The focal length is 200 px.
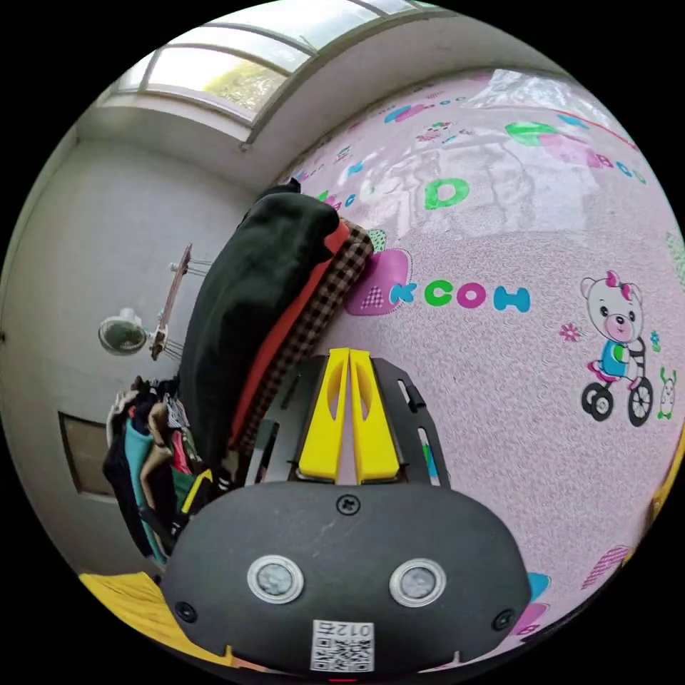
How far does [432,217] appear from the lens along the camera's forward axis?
0.802 feet

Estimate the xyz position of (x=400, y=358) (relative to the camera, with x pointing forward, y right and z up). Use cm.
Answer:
(24.1, 7.4, -1.3)

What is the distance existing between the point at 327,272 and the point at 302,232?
7.2cm

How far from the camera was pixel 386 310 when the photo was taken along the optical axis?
267 millimetres

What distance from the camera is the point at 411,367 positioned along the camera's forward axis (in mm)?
229

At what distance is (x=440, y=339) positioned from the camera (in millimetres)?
212

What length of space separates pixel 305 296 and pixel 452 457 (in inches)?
10.28

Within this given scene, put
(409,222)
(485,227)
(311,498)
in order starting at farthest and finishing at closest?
(409,222), (485,227), (311,498)

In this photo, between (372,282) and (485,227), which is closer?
(485,227)

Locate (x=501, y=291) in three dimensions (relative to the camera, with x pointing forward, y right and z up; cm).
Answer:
(17.1, 17.7, 6.2)

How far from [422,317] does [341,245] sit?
149mm

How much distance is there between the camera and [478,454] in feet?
0.514

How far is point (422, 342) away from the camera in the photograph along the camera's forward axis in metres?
0.227

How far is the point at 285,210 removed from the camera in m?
0.216

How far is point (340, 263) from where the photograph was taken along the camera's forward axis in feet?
0.897

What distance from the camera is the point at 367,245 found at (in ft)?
0.906

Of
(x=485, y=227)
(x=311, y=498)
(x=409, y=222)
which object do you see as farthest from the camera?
(x=409, y=222)

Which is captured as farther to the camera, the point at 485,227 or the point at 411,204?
the point at 411,204

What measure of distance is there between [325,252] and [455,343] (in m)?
0.192

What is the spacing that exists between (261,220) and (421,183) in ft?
0.931

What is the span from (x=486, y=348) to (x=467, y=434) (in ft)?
0.303

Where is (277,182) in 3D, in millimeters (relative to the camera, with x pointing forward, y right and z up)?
(1088, -460, 1191)
